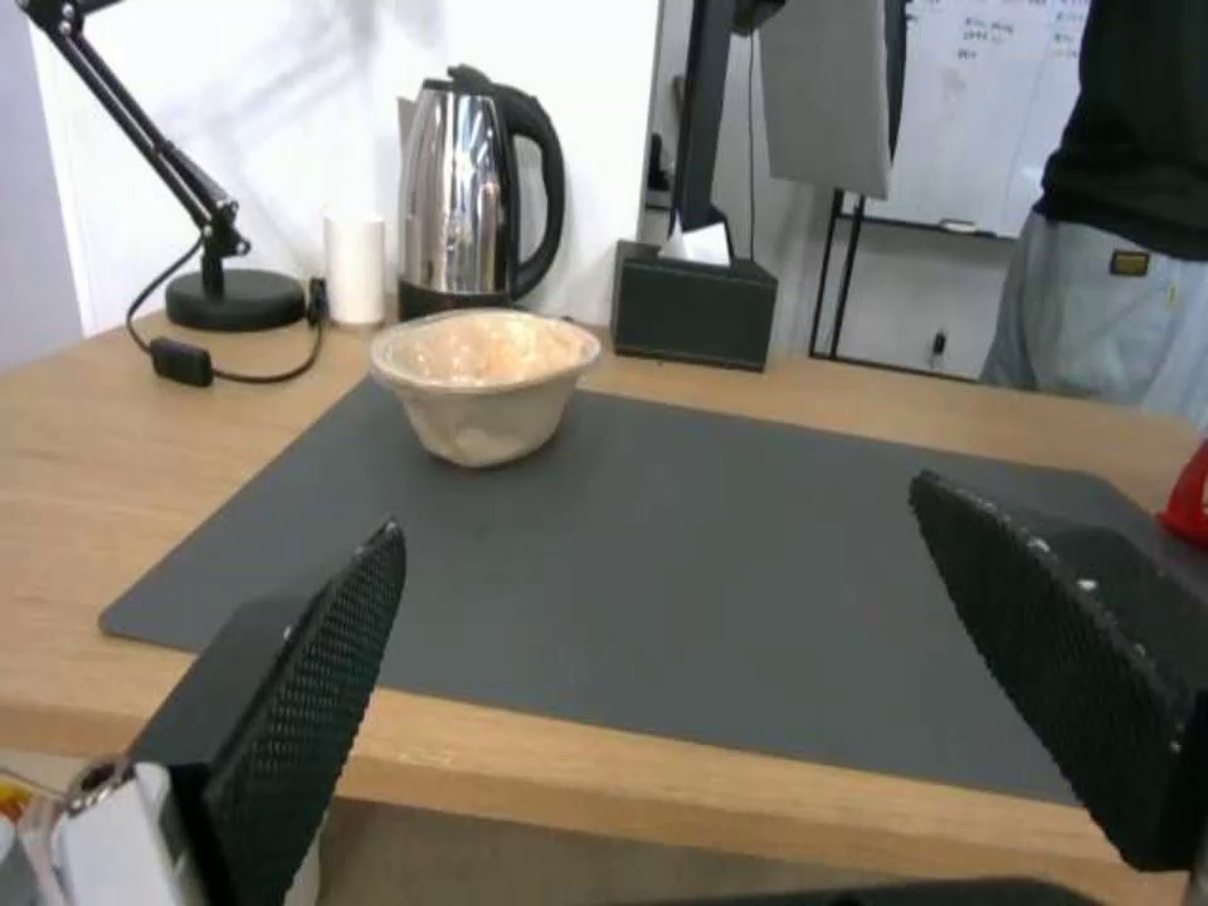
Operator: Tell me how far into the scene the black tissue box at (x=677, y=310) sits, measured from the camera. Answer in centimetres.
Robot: 77.3 centimetres.
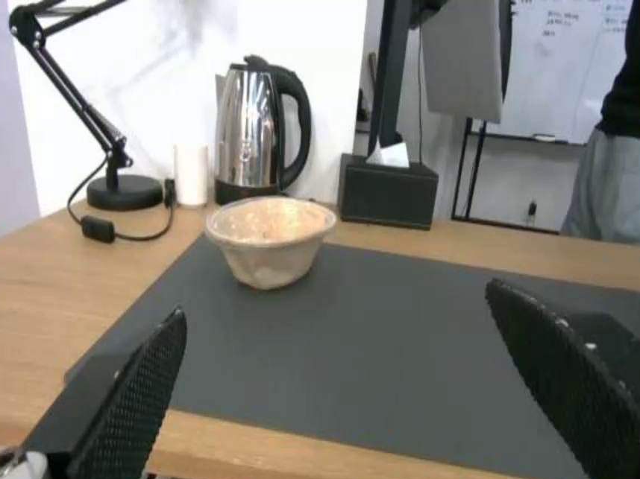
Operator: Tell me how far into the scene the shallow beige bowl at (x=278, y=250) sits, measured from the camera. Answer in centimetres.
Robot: 45.7 centimetres.
